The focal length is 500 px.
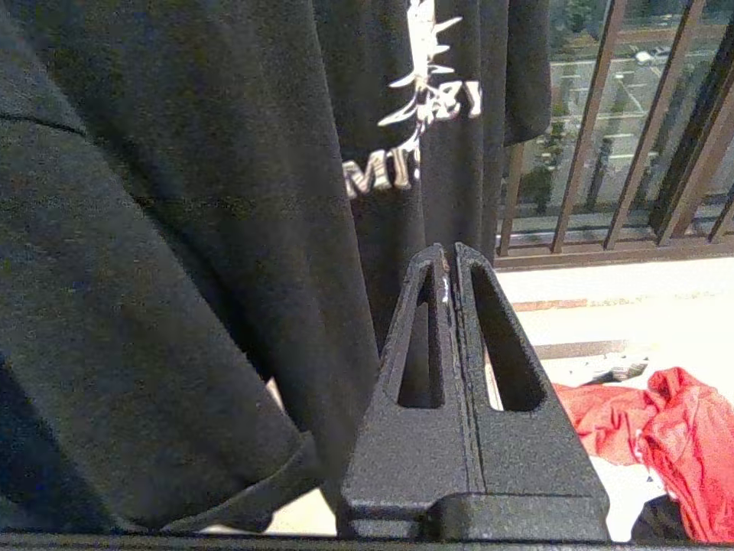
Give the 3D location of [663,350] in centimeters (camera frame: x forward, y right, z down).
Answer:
(130.6, 79.8, 20.3)

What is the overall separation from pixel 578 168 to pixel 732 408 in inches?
20.36

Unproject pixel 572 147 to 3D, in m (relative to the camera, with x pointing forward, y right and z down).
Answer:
(0.976, 0.405, -0.254)

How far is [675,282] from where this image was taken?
44.42 inches

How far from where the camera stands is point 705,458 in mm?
740

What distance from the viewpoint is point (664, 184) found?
106.9 cm

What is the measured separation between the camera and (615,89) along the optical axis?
88.3 centimetres

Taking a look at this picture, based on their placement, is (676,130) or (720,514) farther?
(676,130)

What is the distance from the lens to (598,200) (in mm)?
1084

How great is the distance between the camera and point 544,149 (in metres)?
0.983

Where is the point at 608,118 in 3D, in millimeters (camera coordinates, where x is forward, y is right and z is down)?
(931, 458, -299)

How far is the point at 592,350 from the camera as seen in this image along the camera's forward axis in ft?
4.317

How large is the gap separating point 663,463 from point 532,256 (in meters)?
0.526

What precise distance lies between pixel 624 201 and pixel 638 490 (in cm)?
60.0

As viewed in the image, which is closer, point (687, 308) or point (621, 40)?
point (621, 40)

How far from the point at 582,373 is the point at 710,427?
0.226 m

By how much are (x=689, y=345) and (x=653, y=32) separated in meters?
0.876

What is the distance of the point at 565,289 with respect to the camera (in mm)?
1140

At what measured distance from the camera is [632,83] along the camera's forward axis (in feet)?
2.876

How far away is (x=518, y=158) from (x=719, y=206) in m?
0.516
